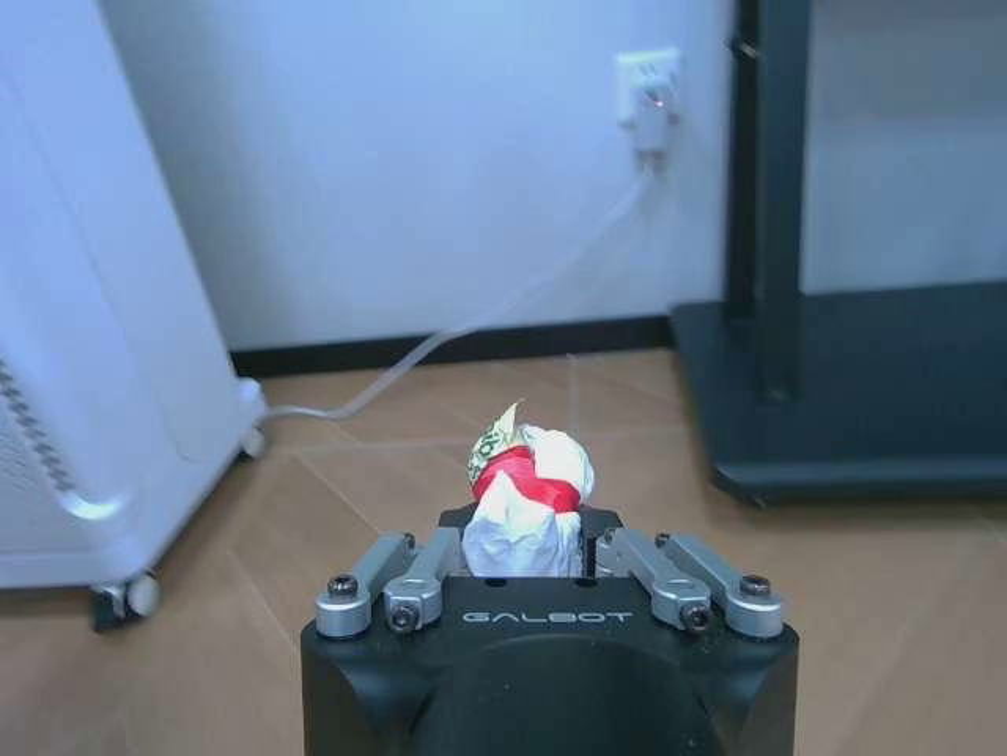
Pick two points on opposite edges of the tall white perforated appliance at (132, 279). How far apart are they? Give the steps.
True span ≈ 46.5 cm
Edges: (132, 103), (132, 578)
Span in the image = 578 - 103 = 475 px
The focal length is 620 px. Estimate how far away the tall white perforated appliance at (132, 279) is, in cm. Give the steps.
Distance from the camera = focal length · true span / span in the image = 620 · 46.5 / 475 = 60.7 cm
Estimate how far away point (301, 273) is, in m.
0.986
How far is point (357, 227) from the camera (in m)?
0.942
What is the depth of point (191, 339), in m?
0.675
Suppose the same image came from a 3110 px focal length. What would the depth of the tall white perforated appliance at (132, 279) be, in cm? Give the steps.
Distance from the camera = focal length · true span / span in the image = 3110 · 46.5 / 475 = 304.5 cm
